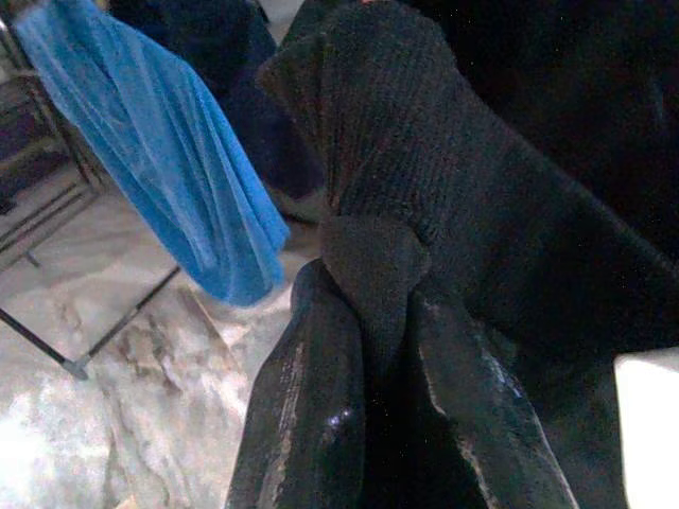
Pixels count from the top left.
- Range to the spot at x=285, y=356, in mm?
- I'd estimate 63 millimeters.
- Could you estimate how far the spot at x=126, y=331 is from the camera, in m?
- 1.143 meters from the camera.
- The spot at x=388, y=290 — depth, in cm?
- About 6.9 centimeters from the camera.
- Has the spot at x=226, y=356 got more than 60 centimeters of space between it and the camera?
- Yes
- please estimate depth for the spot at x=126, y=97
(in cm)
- I'd estimate 65.9 centimeters.
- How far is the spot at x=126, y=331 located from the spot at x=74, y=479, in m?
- Looks like 0.370 meters.
